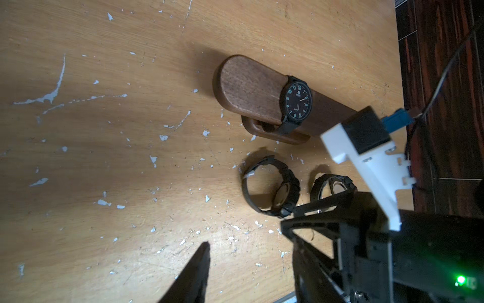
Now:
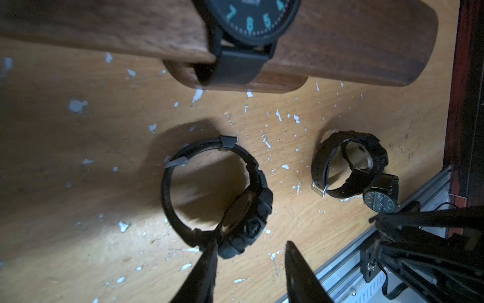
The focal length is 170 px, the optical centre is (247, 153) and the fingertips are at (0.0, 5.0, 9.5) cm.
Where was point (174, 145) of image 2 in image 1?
[238, 160]
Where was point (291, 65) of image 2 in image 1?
[304, 129]
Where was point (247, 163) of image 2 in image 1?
[281, 169]
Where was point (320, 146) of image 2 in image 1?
[316, 180]
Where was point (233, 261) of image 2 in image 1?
[257, 246]
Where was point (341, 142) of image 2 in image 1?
[329, 178]
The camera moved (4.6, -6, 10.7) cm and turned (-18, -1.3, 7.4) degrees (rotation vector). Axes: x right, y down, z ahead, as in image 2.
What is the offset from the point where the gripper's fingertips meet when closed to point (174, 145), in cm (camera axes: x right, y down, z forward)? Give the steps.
In image 1: (238, 160)
Lens distortion: small
With the camera's turn undone = (238, 160) rotated by (18, 1.3, -7.4) degrees = (239, 106)
Shift in x = 239 - 174 = 65 px
Pixels from centre = 239 - 247 = -8 px
Depth = (focal length * move right - pixels from centre * move ahead) / shift = (170 * 4.6 - (-8) * 10.7) / 65 = (782 - (-85.6)) / 65 = 867.6 / 65 = 13.3 cm
Right of the camera = (x - centre x) * depth / focal length = (174 - 247) * 13.3 / 170 = -5.7 cm
Down from the camera = (y - centre y) * depth / focal length = (145 - 153) * 13.3 / 170 = -0.6 cm
From the fingertips = (right, down, depth) - fingertips = (-5.7, -0.6, 13.3) - (0.0, 5.0, 9.5) = (-5.7, -5.6, 3.8) cm
Would closing now pinch that exact spot? no
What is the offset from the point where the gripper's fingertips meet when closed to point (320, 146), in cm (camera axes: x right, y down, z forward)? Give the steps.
In image 1: (316, 180)
Lens distortion: small, but non-square pixels can throw off triangulation
Estimated depth: about 19.7 cm
Right of the camera = (x - centre x) * depth / focal length = (320 - 247) * 19.7 / 170 = 8.5 cm
Down from the camera = (y - centre y) * depth / focal length = (146 - 153) * 19.7 / 170 = -0.8 cm
From the fingertips = (right, down, depth) - fingertips = (8.5, -0.8, 19.7) - (0.0, 5.0, 9.5) = (8.5, -5.8, 10.2) cm
Would closing now pinch that exact spot? no
